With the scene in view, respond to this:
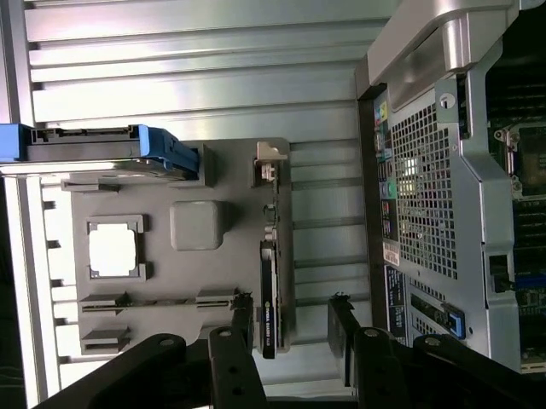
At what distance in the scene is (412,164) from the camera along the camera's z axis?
0.824 feet

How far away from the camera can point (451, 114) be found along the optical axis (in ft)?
0.614

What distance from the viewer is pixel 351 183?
0.339m

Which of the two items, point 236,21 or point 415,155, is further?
point 236,21

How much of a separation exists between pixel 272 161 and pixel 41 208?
0.860ft

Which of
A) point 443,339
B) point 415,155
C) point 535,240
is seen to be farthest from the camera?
point 535,240

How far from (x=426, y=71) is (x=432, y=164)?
2.78 inches

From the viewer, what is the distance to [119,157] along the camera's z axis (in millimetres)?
184

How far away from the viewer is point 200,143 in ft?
0.966

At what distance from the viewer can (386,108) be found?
0.291 meters

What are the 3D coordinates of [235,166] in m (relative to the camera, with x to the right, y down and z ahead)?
(-0.037, -0.042, 0.334)

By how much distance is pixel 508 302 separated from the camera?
17.5 centimetres

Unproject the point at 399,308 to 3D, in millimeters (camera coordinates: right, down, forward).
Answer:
(125, 98, 327)

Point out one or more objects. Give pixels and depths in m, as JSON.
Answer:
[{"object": "gpu", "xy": [269, 281], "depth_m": 0.260}]

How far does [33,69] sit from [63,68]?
31 millimetres

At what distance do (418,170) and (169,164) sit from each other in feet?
0.568

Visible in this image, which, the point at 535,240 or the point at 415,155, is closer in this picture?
the point at 415,155

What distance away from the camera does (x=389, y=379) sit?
7.9 centimetres
